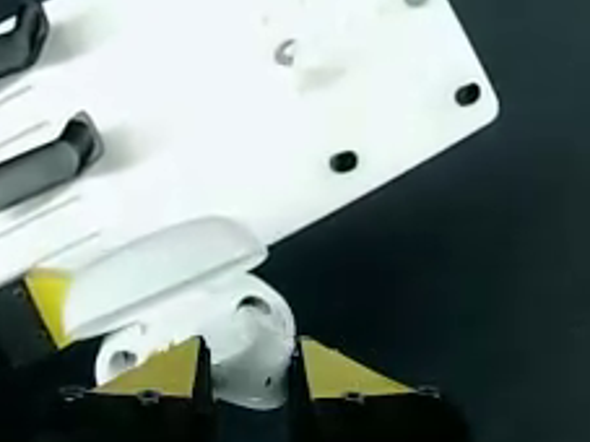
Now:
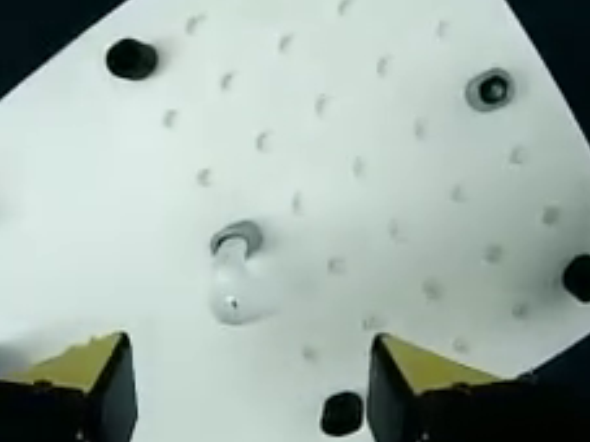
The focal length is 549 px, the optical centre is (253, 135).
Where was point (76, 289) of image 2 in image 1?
[172, 83]
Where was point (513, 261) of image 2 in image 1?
[427, 82]
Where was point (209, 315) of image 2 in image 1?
[263, 100]
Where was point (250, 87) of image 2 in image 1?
out of view
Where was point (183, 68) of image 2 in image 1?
out of view
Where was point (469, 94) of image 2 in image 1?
out of view
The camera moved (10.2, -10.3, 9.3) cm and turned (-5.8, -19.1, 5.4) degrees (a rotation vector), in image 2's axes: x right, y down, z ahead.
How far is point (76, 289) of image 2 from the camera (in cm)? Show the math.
In image 1: (172, 83)
Lens distortion: too large to triangulate
Depth: about 16.7 cm
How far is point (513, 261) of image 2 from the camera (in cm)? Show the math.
In image 1: (427, 82)
Lens distortion: too large to triangulate
Depth: about 13.8 cm
